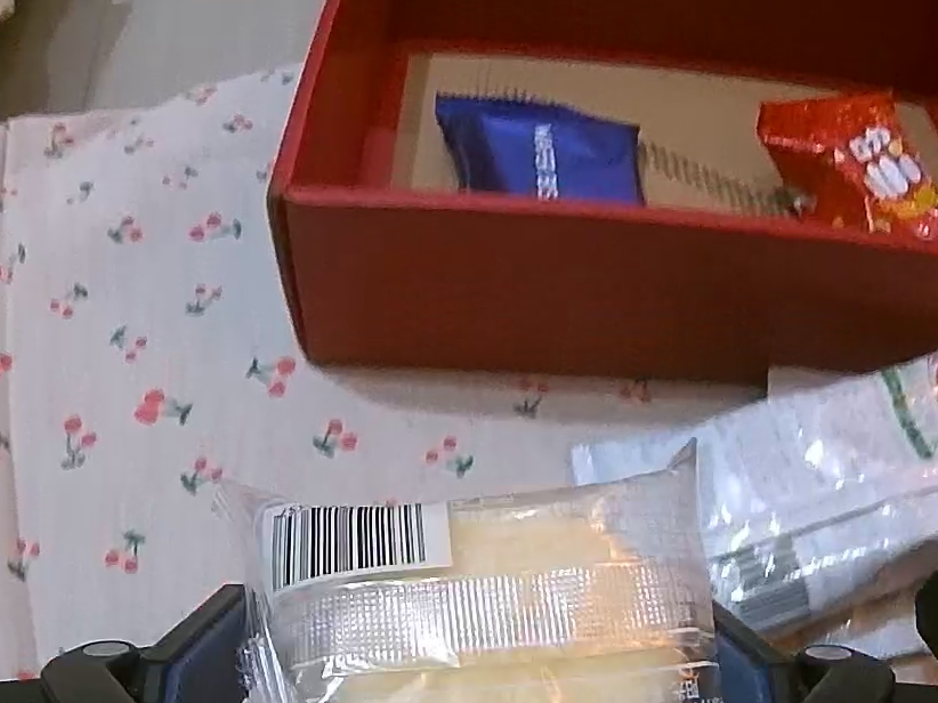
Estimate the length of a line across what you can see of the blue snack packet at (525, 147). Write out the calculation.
Real span ~ 7.2 cm
Endpoints: (444, 142), (640, 155)
Span in the image = sqrt((640 - 444)**2 + (155 - 142)**2) = 196 px
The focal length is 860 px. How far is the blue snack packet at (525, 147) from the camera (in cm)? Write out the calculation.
Distance = focal length * real span / span in the image = 860 * 7.2 / 196 = 31.6 cm
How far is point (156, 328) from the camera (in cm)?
27.0
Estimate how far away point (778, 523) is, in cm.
20.8
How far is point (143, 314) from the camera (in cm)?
27.2
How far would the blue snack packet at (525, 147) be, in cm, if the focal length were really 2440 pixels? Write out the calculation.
Distance = focal length * real span / span in the image = 2440 * 7.2 / 196 = 89.6 cm
